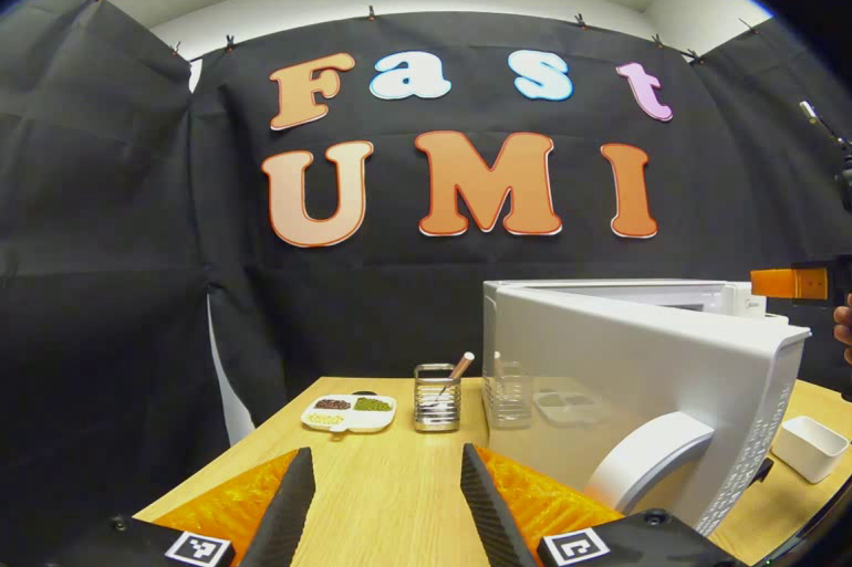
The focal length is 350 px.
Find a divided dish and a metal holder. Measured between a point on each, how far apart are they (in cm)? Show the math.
Divided dish: pixel (349, 413), depth ~ 61.0 cm
Metal holder: pixel (436, 398), depth ~ 57.7 cm
Offset across the image ~ 15.8 cm
Depth offset = 61.0 - 57.7 = 3.3 cm
Distance = sqrt(offset across the image**2 + depth offset**2) = sqrt(15.8**2 + 3.3**2) = 16.1 cm
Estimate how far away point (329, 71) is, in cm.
87.3
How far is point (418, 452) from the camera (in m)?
0.481
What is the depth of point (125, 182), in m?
0.653
